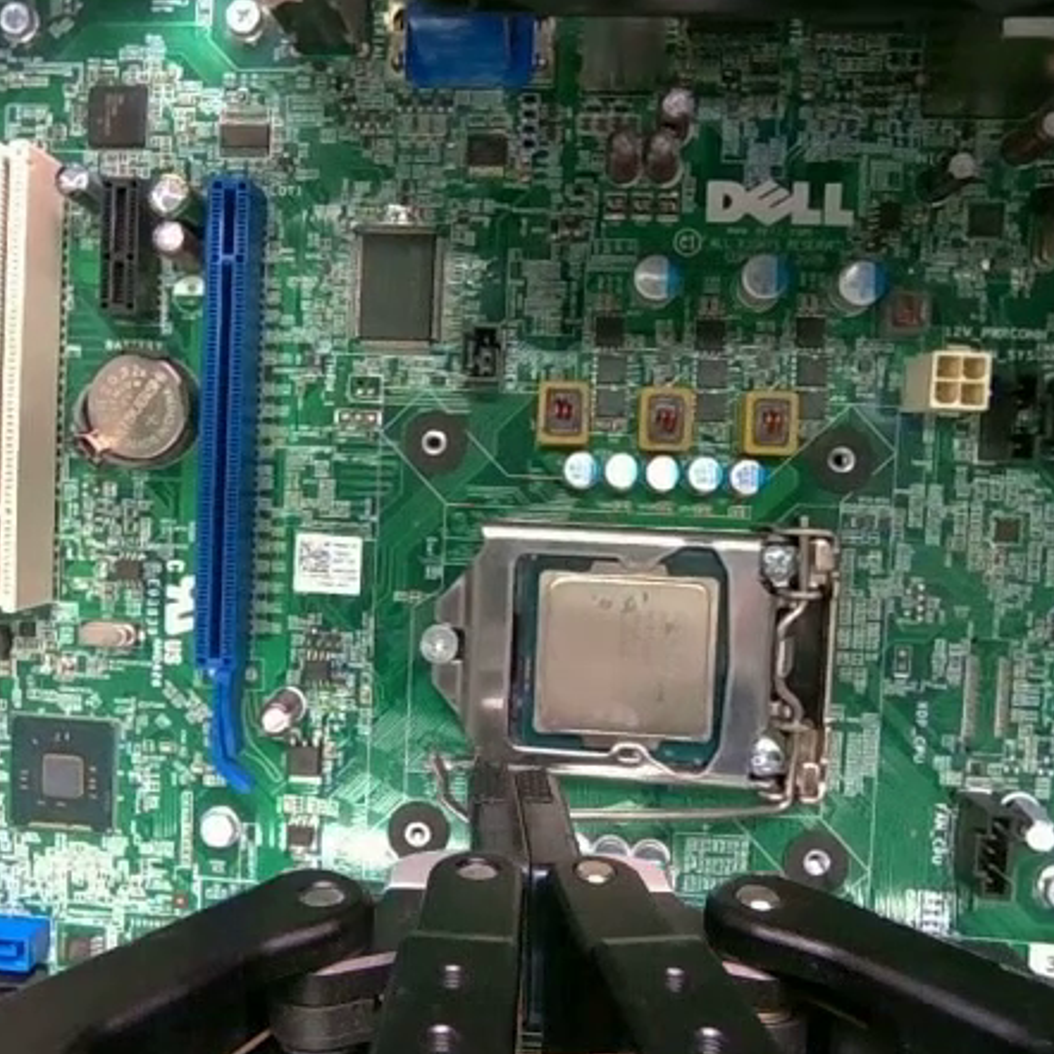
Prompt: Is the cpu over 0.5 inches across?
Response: Yes.

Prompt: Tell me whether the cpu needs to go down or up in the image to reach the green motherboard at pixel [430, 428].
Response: up

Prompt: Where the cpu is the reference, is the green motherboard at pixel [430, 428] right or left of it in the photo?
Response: left

